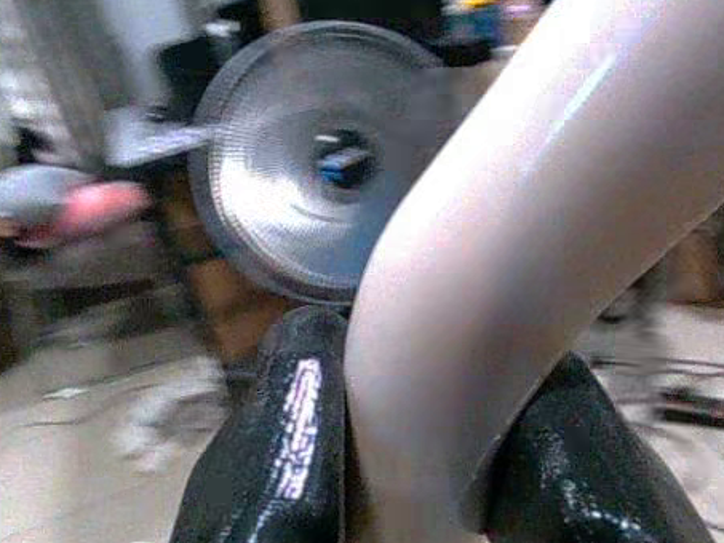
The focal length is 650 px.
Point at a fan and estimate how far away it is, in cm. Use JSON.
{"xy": [330, 114], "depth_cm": 93.8}
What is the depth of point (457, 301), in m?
0.061
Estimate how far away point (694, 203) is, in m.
0.061
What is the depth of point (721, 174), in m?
0.060
